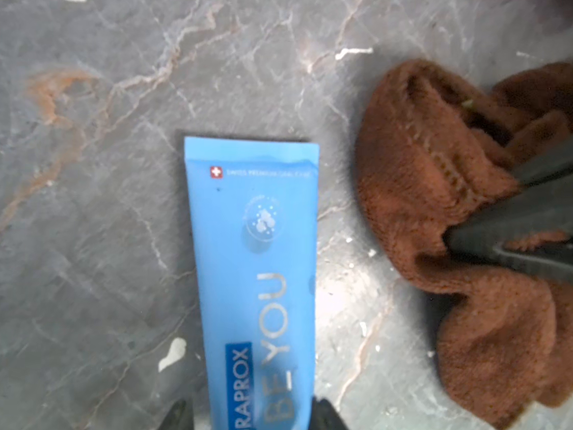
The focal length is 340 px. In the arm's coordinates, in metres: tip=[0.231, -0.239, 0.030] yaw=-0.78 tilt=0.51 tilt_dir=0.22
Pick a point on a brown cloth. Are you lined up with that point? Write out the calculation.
Brown cloth: at (505, 351)
Going straight down, the gripper lands at: (247, 406)
Offset right in the picture ~ 0.093 m
Offset up in the picture ~ 0.007 m
Picture right, in the arm's axes = (cos(yaw), sin(yaw)) = (cos(-0.78), sin(-0.78)) = (0.711, -0.703)
Picture up, in the arm's axes = (-sin(yaw), cos(yaw)) = (0.703, 0.711)
Move = offset right * picture right + offset up * picture up = 0.093 * (0.711, -0.703) + 0.007 * (0.703, 0.711) = (0.071, -0.060) m
New position = tip + move = (0.231, -0.239) + (0.071, -0.060) = (0.302, -0.299) m
Distance to move = sqrt(0.071**2 + (-0.060)**2) = 0.093 m
Lined up (within 0.02 m)? 0.093 >= 0.02, so no
